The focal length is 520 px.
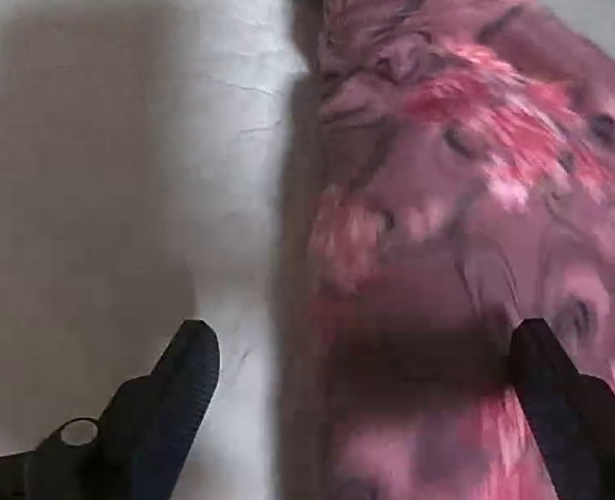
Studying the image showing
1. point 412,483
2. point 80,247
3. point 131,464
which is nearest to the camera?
point 131,464

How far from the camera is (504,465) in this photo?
3.98 inches

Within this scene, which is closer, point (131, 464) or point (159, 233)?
point (131, 464)

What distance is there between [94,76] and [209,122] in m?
0.04

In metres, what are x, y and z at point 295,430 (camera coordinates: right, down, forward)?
(-0.004, 0.050, 0.137)

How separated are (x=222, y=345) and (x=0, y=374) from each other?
6.4cm

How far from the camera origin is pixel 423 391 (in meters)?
0.11

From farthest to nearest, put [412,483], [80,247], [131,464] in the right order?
[80,247] → [412,483] → [131,464]

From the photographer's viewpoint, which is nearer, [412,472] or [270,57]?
[412,472]

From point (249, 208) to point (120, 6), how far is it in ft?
0.25

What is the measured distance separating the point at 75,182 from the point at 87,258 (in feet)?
0.07

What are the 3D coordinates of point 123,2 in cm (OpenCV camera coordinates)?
(-6.0, -7.5, 14.3)

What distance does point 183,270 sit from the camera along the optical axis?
0.14 metres

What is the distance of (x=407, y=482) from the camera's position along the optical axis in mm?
102

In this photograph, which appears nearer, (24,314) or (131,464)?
(131,464)

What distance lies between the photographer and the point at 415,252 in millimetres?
109

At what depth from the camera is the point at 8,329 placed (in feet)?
0.40

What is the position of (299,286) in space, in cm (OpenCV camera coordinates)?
(-0.2, 1.0, 14.6)

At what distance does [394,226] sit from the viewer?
4.37 inches

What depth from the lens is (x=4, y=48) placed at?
0.435 ft

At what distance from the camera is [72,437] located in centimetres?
7.7

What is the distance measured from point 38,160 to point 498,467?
139mm
